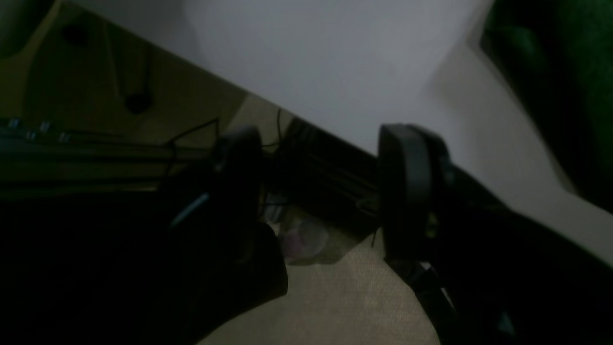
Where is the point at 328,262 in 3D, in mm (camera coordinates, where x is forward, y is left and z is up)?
(970, -67, -270)

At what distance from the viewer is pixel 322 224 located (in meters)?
0.911

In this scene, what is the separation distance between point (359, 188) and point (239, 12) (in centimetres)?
70.1

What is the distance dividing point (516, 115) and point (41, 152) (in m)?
0.409

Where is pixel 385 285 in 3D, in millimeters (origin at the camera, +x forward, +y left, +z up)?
(928, -229, -326)

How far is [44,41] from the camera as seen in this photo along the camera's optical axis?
1385mm

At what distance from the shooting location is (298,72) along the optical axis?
18.3 cm

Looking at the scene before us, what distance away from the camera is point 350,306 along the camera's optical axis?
970 mm

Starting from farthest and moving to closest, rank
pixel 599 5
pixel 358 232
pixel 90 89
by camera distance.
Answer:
pixel 90 89 → pixel 358 232 → pixel 599 5

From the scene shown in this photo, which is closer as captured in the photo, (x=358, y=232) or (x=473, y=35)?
(x=473, y=35)

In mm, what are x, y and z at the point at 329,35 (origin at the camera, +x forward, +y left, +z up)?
(176, -13, 76)

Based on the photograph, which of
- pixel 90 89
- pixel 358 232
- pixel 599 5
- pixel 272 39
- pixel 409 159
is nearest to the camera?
pixel 409 159

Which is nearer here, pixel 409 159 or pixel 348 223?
pixel 409 159

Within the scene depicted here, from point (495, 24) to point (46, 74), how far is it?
1732mm

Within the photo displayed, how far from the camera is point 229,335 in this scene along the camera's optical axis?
113.6cm

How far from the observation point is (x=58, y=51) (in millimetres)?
1346

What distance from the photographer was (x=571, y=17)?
128mm

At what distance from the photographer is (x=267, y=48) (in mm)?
191

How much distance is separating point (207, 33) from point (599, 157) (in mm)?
219

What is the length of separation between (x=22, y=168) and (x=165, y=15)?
9.03 inches

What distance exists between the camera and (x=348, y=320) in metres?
0.973

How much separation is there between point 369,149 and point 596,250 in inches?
4.34

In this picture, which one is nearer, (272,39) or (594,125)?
(594,125)
